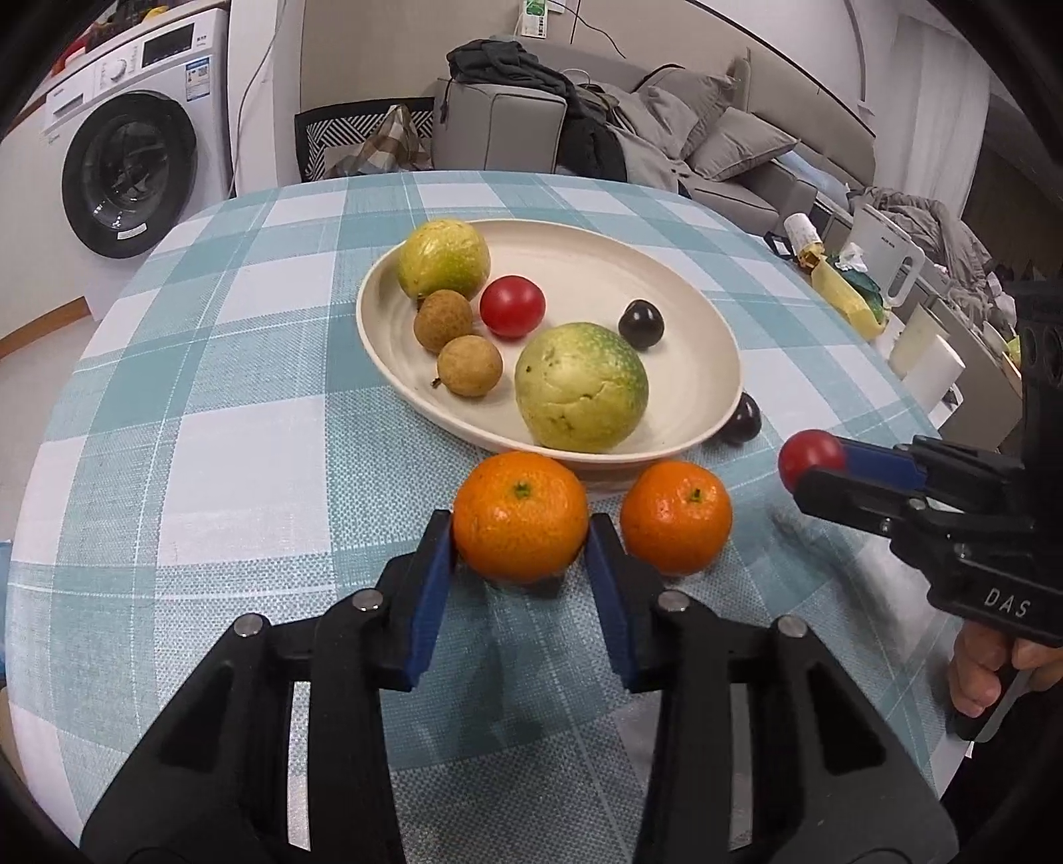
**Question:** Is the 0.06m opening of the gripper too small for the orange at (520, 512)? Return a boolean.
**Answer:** false

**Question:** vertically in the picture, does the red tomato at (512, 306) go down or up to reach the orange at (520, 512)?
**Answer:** down

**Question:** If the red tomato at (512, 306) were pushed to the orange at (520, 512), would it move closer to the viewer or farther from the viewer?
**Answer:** closer

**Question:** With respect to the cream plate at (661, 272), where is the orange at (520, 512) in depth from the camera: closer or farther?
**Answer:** closer

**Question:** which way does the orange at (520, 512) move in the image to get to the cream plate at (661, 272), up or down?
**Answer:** up

